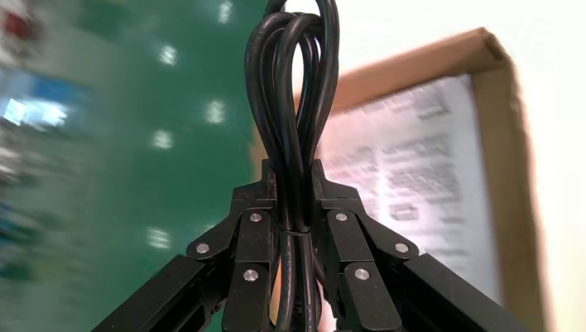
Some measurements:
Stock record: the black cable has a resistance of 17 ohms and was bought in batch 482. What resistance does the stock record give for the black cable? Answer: 17 ohms
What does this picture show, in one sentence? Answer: A black gripper holds a bundled black cable in front of a blurry green surface and an open cardboard box with a printed sheet in it.
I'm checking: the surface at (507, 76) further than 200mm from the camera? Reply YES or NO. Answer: YES
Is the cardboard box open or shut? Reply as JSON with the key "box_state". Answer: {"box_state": "open"}
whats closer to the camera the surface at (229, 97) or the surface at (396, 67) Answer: the surface at (396, 67)
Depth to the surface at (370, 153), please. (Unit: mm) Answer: 314mm
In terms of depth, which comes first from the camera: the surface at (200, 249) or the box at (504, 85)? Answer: the surface at (200, 249)
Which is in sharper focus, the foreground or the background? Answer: The foreground
